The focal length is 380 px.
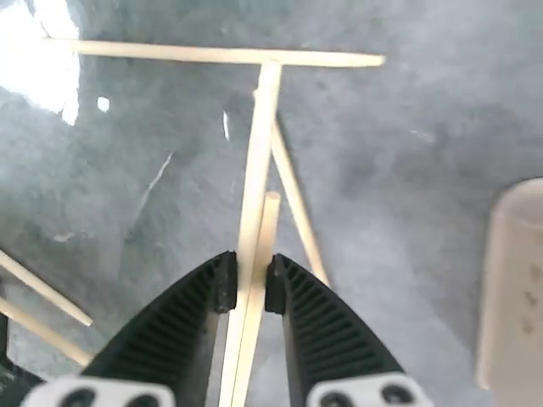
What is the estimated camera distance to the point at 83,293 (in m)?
0.212

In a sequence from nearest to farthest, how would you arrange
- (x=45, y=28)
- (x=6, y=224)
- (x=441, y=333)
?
(x=45, y=28), (x=6, y=224), (x=441, y=333)

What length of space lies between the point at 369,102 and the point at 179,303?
0.122m

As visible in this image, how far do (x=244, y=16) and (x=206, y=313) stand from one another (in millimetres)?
118

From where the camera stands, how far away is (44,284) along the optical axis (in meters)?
0.208

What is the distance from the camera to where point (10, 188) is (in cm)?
18.5

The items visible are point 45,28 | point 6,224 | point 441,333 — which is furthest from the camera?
point 441,333

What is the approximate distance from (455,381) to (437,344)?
0.036 meters

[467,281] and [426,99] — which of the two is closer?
[426,99]

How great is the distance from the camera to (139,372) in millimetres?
80

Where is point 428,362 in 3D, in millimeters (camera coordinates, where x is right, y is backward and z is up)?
(92, -239, -99)

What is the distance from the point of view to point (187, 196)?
0.189m

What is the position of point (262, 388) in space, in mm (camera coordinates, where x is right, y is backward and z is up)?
(-11, -244, -118)

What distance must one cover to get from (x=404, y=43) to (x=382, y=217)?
82mm

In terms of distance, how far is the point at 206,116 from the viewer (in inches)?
6.81

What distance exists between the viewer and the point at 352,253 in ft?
0.674

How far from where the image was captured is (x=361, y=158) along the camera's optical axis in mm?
184

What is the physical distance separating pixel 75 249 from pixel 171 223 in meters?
0.054

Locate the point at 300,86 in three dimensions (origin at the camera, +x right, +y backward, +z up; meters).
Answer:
(0.009, -0.169, 0.052)

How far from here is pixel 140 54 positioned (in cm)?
16.1

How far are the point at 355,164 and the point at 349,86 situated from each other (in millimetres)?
37

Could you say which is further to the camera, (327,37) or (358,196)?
(358,196)

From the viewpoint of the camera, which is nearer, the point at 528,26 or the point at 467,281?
the point at 528,26
